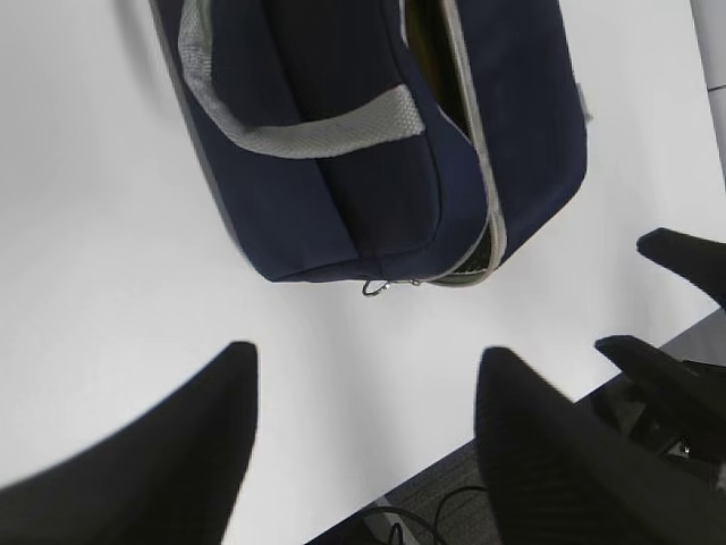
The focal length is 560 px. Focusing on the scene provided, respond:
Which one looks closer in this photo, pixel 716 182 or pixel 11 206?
pixel 11 206

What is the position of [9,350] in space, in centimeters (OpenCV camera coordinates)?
(-20.9, 5.7, 33.3)

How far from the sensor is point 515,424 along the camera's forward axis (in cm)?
9.6

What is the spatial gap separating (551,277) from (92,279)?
16.41 inches

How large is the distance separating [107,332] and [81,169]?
0.104m

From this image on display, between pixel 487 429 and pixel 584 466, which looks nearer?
pixel 584 466

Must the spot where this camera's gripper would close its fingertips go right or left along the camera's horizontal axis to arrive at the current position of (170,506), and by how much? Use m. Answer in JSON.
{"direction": "left", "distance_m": 0.026}

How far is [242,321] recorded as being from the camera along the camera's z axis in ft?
1.324

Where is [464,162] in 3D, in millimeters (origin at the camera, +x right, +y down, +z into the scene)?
(40, -36, 220)

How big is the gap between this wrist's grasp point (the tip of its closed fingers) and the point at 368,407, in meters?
0.345

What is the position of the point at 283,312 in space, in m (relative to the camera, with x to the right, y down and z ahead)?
(-0.060, 0.045, 0.420)

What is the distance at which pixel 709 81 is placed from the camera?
71.7 cm

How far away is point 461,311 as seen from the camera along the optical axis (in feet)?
1.656

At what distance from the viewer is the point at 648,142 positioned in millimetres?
650

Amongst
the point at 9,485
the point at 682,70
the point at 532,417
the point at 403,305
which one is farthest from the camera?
the point at 682,70

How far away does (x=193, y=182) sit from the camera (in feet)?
1.277

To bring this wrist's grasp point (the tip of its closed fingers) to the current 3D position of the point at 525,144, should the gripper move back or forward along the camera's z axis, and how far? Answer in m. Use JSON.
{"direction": "forward", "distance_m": 0.140}

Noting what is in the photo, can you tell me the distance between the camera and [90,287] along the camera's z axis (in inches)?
14.00

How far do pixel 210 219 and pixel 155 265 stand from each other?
0.158 ft

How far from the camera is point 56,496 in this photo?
2.43 inches

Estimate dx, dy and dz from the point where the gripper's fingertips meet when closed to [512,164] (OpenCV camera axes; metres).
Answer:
(0.068, -0.074, 0.143)

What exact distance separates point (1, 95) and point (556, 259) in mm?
483

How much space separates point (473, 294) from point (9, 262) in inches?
14.18

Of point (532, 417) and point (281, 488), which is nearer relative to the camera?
point (532, 417)

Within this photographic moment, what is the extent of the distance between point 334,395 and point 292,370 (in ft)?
0.138

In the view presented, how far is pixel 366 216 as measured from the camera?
0.262 meters

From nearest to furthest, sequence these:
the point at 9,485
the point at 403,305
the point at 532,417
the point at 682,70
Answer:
the point at 532,417
the point at 9,485
the point at 403,305
the point at 682,70
